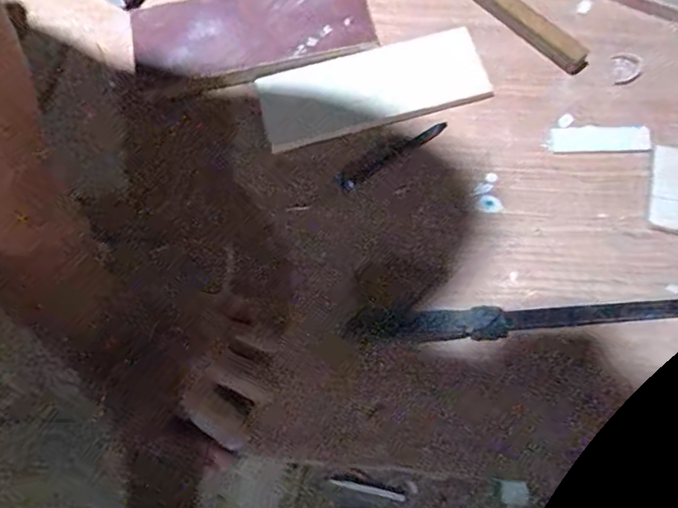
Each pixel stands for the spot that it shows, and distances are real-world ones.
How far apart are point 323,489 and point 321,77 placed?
83.9 cm

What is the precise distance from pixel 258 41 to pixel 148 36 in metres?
0.102

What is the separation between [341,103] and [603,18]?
25.4 cm

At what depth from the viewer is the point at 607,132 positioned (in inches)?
16.68

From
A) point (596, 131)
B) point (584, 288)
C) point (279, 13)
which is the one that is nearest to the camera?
point (584, 288)

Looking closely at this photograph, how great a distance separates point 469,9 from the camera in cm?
47.5

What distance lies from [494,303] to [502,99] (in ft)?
0.593

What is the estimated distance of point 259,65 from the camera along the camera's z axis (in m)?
0.457

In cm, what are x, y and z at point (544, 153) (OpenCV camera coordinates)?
(16.8, -8.2, 42.2)

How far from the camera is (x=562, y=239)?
15.68 inches

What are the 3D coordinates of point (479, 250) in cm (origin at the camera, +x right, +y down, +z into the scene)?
(10.9, -0.3, 40.3)

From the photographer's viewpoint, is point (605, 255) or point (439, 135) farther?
point (439, 135)

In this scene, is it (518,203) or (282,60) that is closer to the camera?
(518,203)

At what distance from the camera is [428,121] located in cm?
43.4

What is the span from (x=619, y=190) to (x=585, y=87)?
10.1 centimetres

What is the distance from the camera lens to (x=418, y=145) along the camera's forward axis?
43.7 centimetres

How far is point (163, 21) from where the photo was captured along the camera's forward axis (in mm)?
481

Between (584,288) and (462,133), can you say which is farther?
(462,133)

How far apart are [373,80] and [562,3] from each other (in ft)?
0.650

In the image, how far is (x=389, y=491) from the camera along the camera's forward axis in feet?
3.333

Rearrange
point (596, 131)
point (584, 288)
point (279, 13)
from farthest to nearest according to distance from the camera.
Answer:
point (279, 13), point (596, 131), point (584, 288)

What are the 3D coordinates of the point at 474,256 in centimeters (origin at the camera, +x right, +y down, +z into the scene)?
(10.5, 0.2, 40.3)

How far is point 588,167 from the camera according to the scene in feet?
1.357
